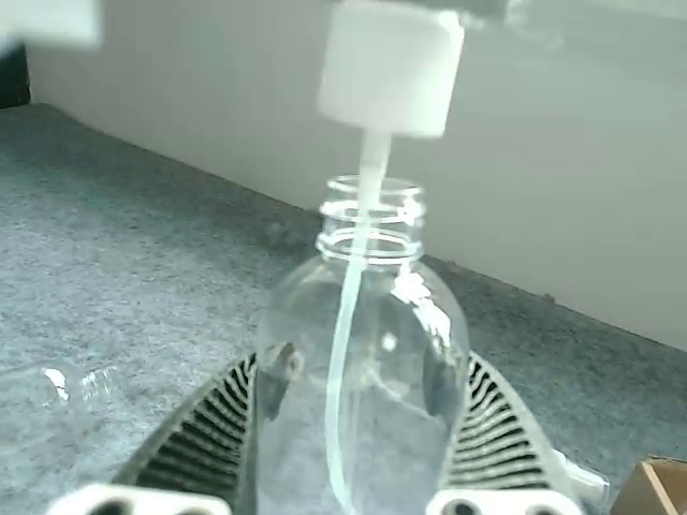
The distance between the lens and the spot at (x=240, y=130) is 0.54 m.
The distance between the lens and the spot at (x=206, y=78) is 0.53 m.
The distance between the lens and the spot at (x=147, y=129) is 0.60 m.
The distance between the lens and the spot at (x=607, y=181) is 0.40 m.
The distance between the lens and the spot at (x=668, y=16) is 0.33 m.
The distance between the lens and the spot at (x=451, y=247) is 0.48 m.
